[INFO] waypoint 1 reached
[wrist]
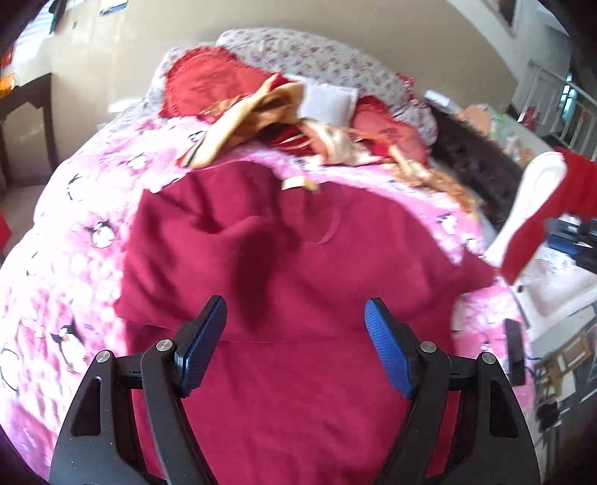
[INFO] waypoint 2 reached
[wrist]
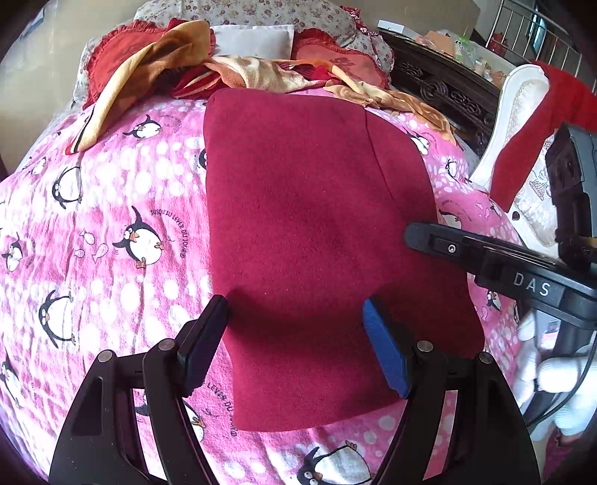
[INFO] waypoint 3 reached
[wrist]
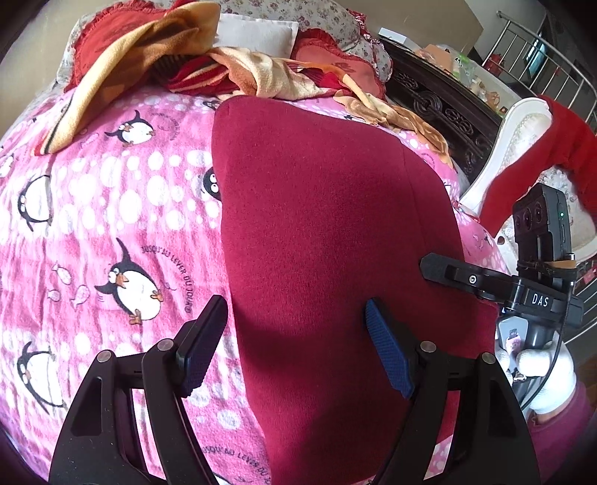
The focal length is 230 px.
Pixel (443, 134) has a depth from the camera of 85.5 cm.
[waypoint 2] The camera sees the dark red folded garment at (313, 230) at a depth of 13.1 cm.
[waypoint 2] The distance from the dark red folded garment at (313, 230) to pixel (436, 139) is 52.1 cm.
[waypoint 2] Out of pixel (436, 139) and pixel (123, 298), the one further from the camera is pixel (436, 139).
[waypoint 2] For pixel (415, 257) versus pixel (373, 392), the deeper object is pixel (415, 257).
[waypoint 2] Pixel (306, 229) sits 13.0 cm from the camera.
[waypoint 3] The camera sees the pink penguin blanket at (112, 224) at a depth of 12.8 cm.
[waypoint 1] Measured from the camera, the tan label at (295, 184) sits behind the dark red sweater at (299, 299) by 7.6 cm.
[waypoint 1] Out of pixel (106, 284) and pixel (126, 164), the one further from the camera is pixel (126, 164).
